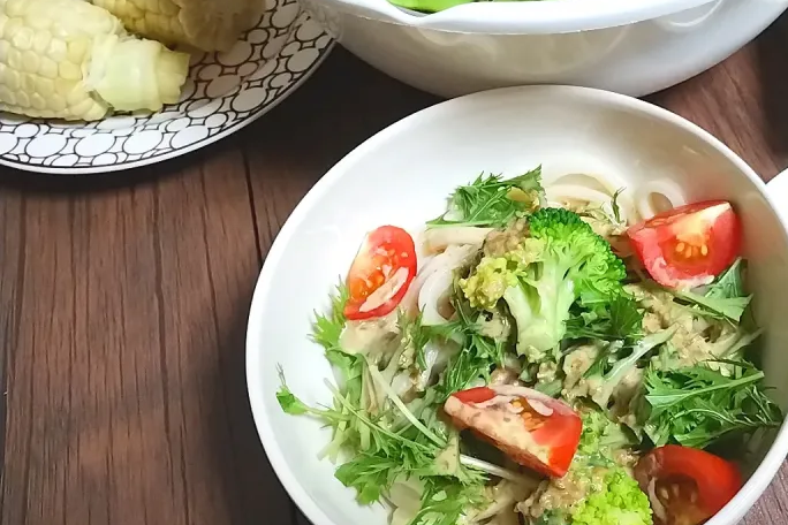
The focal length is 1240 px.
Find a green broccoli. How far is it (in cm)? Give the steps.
Position in the image: (546, 278)
Edges: (482, 307), (601, 237)
Apparent size = √((601 − 482)² + (307 − 237)²) = 138 px
True size ≈ 5.2 cm
Depth = focal length × true size / apparent size = 1240 × 5.2 / 138 = 46.7 cm
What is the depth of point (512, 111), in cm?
50.0
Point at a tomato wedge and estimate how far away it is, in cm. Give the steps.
Position in the image: (520, 425)
Edges: (449, 396), (575, 447)
Apparent size = √((575 − 449)² + (447 − 396)²) = 136 px
True size ≈ 4.7 cm
Depth = focal length × true size / apparent size = 1240 × 4.7 / 136 = 42.9 cm
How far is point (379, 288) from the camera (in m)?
0.497
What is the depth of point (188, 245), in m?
0.541
